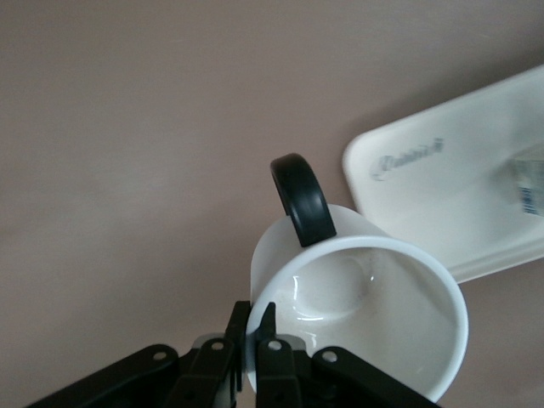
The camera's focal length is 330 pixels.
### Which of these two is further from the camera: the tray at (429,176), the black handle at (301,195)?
the tray

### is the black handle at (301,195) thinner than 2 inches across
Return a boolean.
true

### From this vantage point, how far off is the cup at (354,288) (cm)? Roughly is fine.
21 centimeters

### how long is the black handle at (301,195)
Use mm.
38 millimeters

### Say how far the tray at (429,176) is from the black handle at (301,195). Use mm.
320 millimeters

